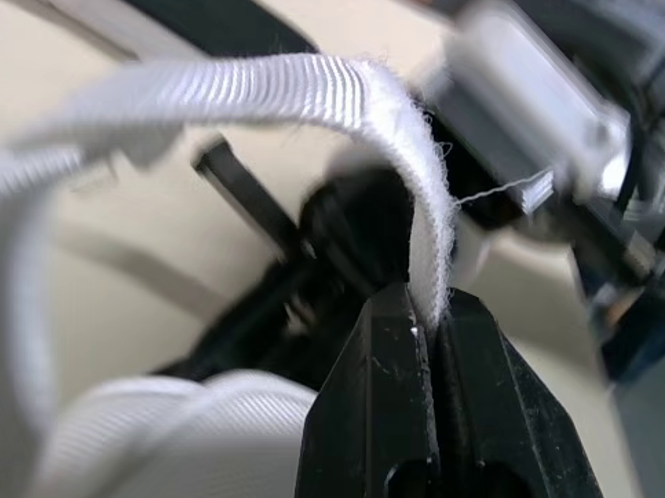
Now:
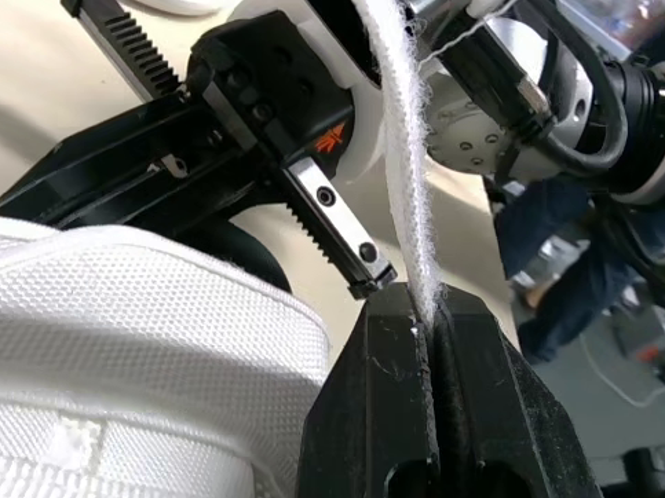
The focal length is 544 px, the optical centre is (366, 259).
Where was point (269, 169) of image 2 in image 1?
hidden
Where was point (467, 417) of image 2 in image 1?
on the gripper
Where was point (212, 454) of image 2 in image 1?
out of view
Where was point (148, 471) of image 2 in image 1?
out of view
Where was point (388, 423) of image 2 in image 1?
on the gripper
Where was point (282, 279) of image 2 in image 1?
hidden
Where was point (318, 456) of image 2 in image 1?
on the gripper
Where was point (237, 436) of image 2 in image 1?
out of view
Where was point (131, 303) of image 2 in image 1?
out of view
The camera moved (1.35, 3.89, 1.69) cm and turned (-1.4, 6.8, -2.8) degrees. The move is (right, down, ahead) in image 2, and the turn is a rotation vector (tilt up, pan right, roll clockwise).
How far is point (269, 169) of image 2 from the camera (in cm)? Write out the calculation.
In image 1: hidden, so can't triangulate
Depth ≈ 14.6 cm
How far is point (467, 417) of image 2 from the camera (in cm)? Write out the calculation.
In image 1: it moves with the camera, so can't triangulate
Depth ≈ 6.1 cm
